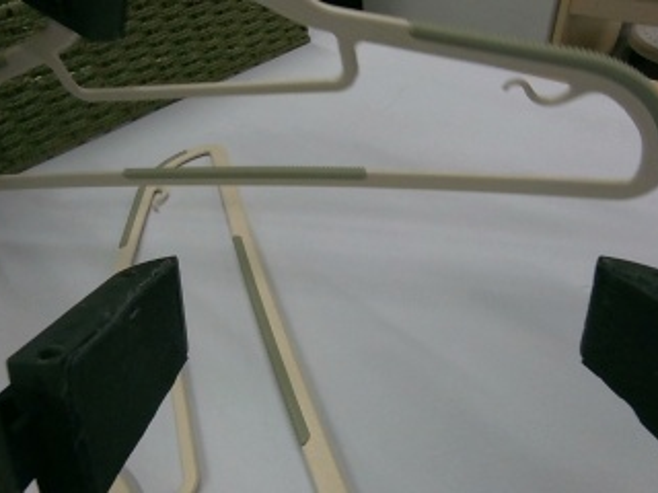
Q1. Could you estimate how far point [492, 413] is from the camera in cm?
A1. Close to 20.0 centimetres.

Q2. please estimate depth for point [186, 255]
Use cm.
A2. Its depth is about 30.0 centimetres.

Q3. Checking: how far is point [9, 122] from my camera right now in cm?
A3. Looks like 37.7 centimetres.

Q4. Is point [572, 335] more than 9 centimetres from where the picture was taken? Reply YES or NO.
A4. YES.

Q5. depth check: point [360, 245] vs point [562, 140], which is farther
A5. Point [562, 140] is more distant.

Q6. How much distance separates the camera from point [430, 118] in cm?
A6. Roughly 38.9 centimetres.

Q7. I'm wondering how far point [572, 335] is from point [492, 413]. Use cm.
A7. Estimated: 6.3 centimetres.

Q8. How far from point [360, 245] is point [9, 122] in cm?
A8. I'd say 31.7 centimetres.

